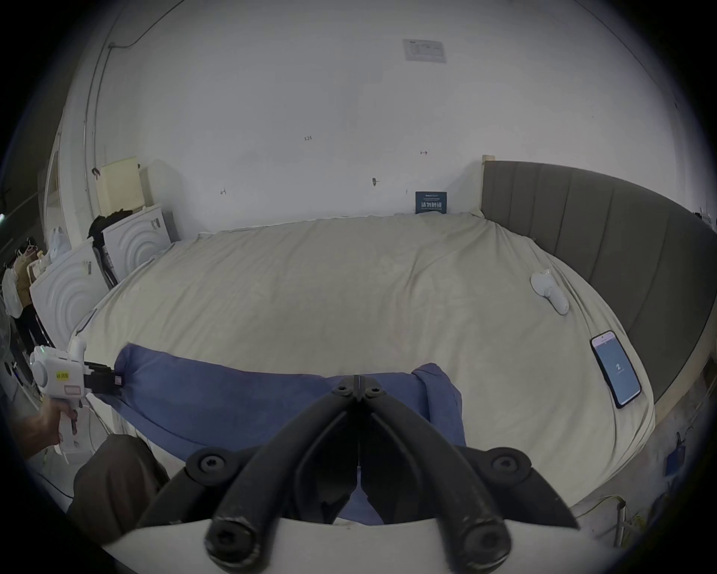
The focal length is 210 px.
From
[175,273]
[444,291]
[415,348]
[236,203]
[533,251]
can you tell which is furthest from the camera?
[236,203]

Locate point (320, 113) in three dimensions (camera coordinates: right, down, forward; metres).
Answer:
(-0.198, -0.920, 0.868)

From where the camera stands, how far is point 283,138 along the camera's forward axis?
951mm

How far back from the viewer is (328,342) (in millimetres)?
332

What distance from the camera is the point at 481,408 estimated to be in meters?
0.21

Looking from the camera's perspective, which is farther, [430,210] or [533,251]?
[430,210]

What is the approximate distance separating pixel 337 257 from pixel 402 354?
370mm

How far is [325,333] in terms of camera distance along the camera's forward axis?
1.144ft

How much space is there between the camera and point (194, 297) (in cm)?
47.8

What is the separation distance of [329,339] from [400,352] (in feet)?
0.38

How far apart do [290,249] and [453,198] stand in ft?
2.98

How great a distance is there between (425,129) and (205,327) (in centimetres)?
122.5

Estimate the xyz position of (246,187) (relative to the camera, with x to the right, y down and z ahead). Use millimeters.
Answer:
(-698, -622, 1118)

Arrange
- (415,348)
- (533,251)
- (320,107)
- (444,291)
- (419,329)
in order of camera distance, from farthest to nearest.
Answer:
(320,107)
(533,251)
(444,291)
(419,329)
(415,348)

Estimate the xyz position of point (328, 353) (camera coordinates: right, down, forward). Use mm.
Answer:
(-46, 101, 314)

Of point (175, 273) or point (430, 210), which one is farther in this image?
point (430, 210)

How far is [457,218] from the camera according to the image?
889mm

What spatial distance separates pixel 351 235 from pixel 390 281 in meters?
0.36

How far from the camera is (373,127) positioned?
0.89 meters

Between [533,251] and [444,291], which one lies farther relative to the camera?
[533,251]

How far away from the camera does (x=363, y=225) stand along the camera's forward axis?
2.917ft

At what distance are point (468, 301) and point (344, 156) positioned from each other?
992mm

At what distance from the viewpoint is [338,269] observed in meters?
0.53
